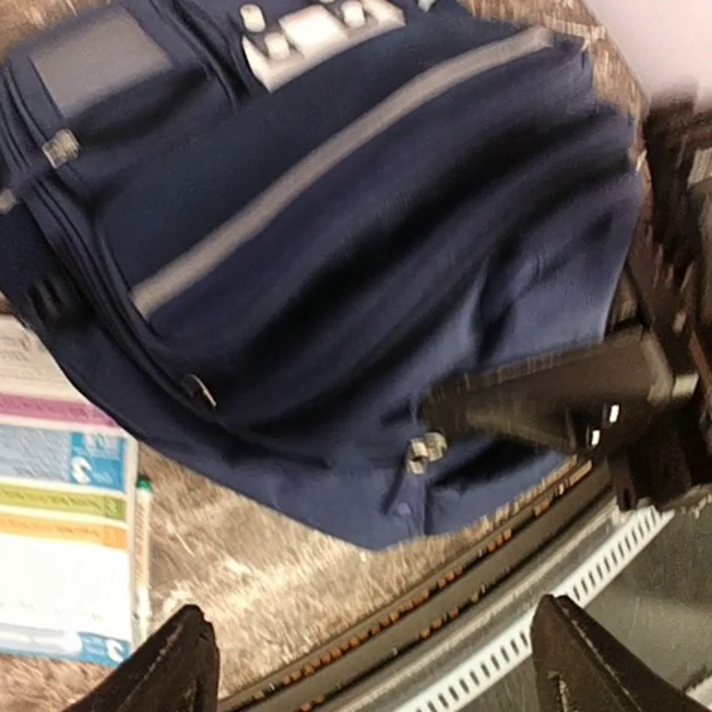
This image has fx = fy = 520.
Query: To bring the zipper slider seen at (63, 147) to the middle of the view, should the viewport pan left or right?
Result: Left.
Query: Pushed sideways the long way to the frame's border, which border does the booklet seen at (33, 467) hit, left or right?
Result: Right.
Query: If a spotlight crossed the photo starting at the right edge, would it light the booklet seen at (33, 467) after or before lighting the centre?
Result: After.
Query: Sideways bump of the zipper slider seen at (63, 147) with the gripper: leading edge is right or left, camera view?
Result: Left.
